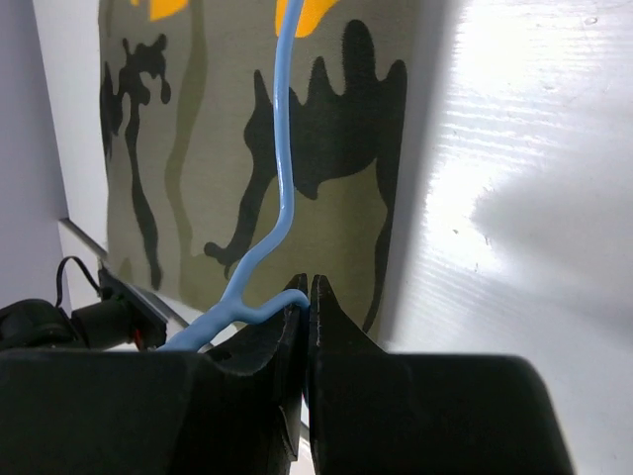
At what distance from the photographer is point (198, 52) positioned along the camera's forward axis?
0.772 feet

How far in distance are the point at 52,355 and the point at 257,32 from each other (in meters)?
0.208

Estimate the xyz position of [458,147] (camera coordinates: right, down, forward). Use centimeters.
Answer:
(6.0, -3.9, 17.4)

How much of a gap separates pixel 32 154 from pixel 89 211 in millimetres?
179

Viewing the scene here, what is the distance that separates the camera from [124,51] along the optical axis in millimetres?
292

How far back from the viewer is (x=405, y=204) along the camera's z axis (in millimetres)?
200

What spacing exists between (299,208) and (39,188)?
0.654m

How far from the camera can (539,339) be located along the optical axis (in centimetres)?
16.9

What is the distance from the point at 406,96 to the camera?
0.183 m

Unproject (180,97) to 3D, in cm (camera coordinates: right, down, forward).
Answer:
(-9.5, -9.1, 25.5)

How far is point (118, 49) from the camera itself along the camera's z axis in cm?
29.7

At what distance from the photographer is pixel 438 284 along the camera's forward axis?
197 millimetres

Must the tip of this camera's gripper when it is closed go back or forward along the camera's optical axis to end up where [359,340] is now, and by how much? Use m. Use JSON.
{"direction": "back", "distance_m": 0.066}

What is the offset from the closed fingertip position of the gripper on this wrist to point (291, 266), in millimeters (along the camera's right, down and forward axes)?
(-13, -1, 67)

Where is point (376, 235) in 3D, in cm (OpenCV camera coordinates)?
(2.6, 0.0, 19.6)

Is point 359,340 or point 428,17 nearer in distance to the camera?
point 359,340

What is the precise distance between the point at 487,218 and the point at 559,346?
0.062m

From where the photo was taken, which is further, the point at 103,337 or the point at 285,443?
the point at 103,337

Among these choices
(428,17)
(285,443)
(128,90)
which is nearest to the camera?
(285,443)

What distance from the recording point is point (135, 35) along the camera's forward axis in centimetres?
27.7

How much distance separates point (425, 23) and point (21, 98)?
681 millimetres

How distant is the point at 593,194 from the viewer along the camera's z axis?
0.143m

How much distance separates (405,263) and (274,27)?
0.141 metres

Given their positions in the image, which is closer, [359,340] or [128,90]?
[359,340]

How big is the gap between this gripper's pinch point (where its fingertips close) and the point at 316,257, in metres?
0.060

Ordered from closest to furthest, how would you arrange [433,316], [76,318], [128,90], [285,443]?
[285,443] < [433,316] < [128,90] < [76,318]

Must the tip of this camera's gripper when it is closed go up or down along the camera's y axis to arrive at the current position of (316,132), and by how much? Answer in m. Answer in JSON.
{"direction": "up", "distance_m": 0.069}
